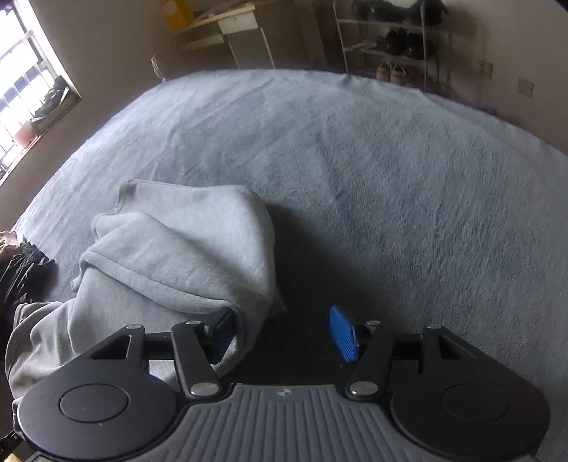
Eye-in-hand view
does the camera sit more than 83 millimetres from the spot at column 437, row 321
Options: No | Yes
Yes

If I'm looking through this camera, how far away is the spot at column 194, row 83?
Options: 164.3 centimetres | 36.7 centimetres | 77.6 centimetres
77.6 centimetres

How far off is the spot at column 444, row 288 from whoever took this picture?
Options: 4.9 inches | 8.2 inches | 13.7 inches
8.2 inches

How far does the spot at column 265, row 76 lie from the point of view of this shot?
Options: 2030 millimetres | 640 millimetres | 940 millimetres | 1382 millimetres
640 millimetres

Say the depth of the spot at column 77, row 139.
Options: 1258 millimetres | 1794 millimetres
1258 millimetres

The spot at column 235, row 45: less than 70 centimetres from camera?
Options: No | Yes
No

